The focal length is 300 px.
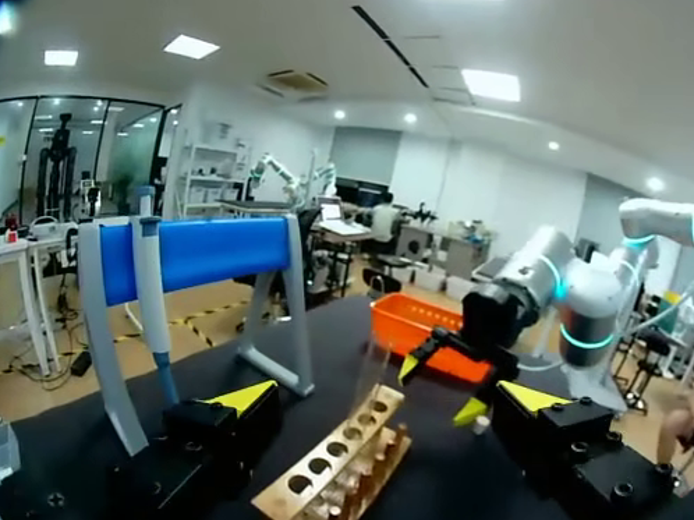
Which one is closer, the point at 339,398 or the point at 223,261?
the point at 223,261

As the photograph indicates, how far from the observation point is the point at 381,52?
8.244 ft

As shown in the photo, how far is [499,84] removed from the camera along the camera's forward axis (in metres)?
2.396

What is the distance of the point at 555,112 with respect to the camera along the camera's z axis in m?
2.520

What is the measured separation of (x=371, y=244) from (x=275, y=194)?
2.139 meters

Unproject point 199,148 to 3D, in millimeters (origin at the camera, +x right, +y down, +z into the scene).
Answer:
(-2295, -1714, 3926)

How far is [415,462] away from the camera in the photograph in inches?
12.92

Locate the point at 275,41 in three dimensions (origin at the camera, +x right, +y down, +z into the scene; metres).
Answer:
(-0.847, -2.326, 2.458)

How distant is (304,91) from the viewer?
418.1 cm

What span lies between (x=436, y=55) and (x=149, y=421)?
10.481ft

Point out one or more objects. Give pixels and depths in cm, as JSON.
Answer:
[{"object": "orange tray", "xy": [413, 326], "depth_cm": 58.6}, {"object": "wooden rack", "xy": [336, 474], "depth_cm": 21.9}]

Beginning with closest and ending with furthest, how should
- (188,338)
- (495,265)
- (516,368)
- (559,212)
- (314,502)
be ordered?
(314,502) < (516,368) < (188,338) < (495,265) < (559,212)

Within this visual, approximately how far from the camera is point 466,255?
3.718 m

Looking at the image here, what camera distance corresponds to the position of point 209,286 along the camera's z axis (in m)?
2.685

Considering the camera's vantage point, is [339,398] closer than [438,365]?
Yes

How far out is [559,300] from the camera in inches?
14.72

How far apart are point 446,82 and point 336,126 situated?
141.95 inches

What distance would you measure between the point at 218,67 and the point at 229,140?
1374 mm
